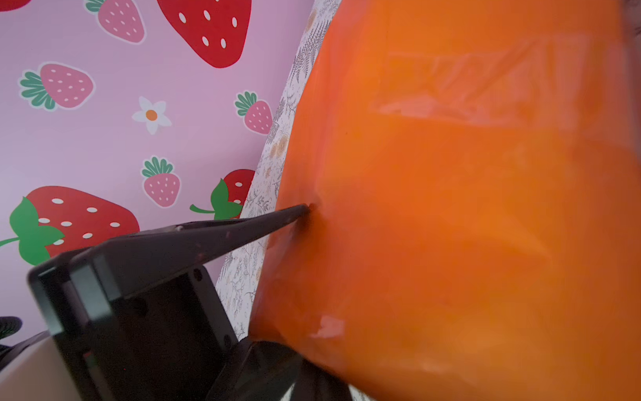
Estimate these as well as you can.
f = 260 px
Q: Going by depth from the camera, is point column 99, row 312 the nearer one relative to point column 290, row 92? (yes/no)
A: Yes
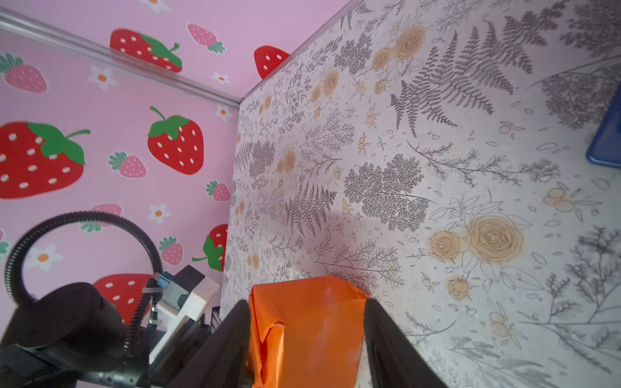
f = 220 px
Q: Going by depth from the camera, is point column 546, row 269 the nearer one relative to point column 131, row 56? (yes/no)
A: Yes
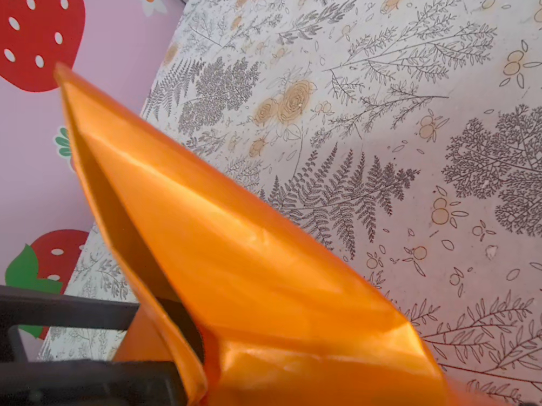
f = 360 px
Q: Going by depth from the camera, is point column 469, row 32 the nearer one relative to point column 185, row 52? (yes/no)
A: Yes
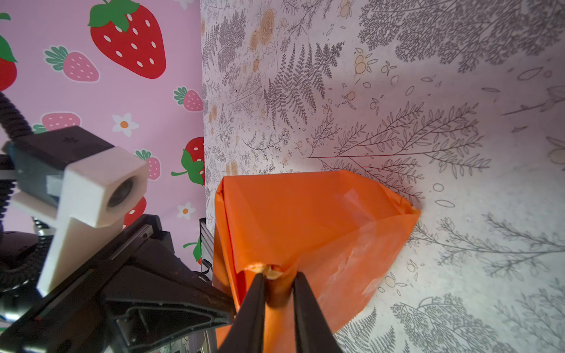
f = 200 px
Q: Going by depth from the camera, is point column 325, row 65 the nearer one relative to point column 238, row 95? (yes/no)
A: Yes
